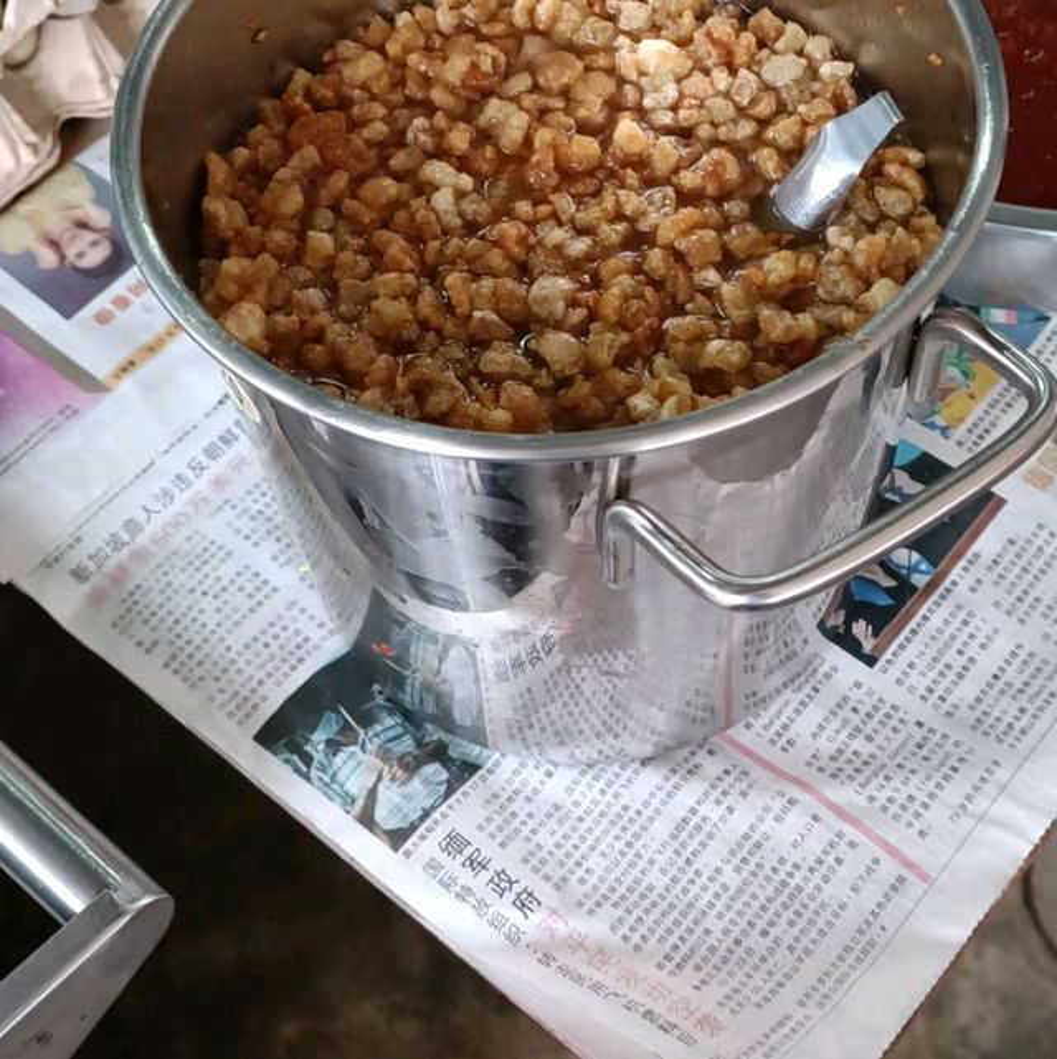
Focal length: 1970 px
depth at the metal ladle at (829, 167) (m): 0.617
